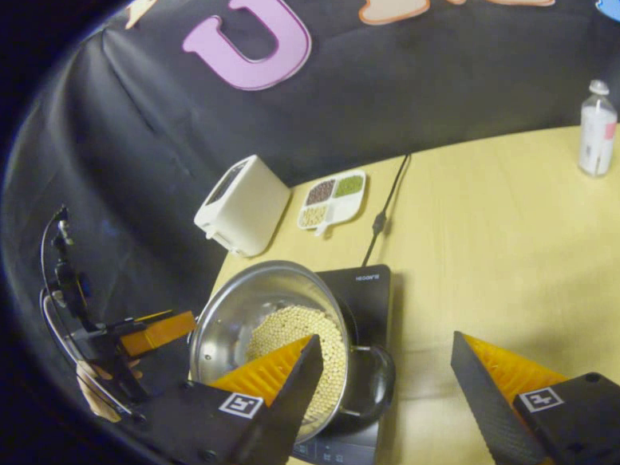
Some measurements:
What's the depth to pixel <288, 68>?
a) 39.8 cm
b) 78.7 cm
a
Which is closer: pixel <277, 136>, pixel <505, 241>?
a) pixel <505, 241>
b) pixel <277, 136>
a
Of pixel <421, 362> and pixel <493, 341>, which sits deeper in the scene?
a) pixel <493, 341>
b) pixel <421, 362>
b
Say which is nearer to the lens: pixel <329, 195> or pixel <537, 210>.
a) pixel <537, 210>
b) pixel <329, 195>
a
